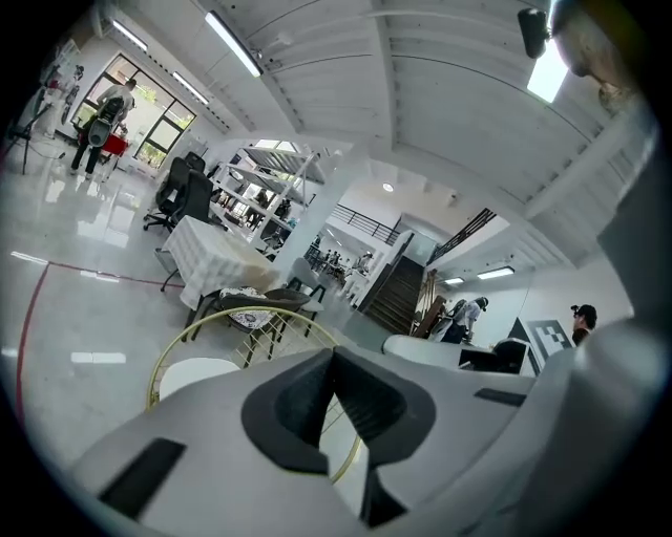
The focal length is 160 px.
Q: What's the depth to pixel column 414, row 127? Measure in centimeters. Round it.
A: 132 centimeters
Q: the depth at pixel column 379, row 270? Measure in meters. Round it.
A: 3.23 meters
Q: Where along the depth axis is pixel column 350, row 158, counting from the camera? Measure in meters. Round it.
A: 1.79 meters
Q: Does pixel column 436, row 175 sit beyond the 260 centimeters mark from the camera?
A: No
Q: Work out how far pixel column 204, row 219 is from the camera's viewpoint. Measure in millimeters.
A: 1056 millimeters
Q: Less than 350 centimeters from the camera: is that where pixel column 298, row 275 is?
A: Yes
